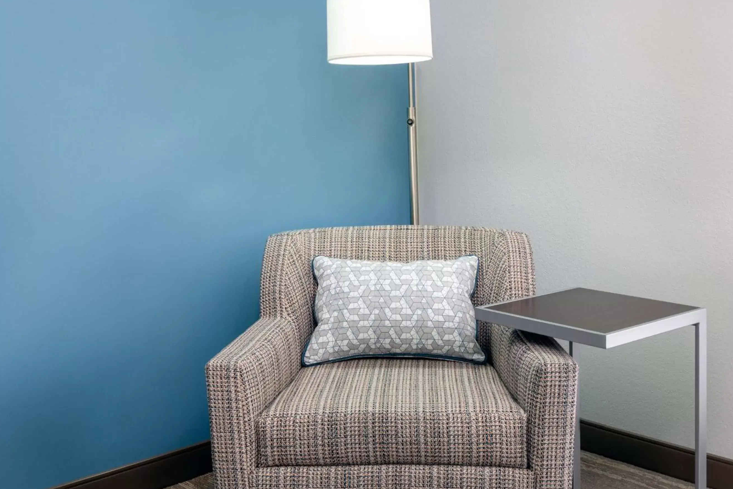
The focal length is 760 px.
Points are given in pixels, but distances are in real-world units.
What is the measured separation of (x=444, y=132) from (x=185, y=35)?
1044 mm

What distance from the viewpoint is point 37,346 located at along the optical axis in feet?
6.91

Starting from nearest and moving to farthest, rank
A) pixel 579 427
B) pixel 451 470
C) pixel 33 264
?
pixel 451 470 → pixel 33 264 → pixel 579 427

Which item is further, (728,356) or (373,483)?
(728,356)

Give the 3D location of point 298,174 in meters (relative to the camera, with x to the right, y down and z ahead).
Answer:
(-0.24, -0.24, 2.65)

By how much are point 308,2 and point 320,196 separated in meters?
0.67

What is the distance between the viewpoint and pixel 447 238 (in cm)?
230

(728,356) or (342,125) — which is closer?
(728,356)

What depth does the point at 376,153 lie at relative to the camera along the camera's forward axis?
2890 mm

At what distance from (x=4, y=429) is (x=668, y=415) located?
1.94 metres

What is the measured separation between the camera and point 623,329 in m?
1.62

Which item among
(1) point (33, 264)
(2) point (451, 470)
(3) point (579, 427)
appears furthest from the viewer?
(3) point (579, 427)

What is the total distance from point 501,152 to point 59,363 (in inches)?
62.7

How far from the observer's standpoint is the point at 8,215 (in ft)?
6.64

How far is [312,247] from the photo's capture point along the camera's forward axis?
2.28m

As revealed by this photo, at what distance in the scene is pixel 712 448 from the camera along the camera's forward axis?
7.32ft

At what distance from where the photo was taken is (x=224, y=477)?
5.61 ft

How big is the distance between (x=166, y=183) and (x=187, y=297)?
1.20 feet

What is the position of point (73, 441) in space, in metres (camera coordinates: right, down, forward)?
(-0.85, 0.57, 2.20)

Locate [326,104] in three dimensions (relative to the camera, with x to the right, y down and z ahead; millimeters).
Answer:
(-144, -499, 2706)

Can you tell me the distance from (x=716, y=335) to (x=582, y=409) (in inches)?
22.6

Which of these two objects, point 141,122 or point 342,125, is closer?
point 141,122

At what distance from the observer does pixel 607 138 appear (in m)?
2.37
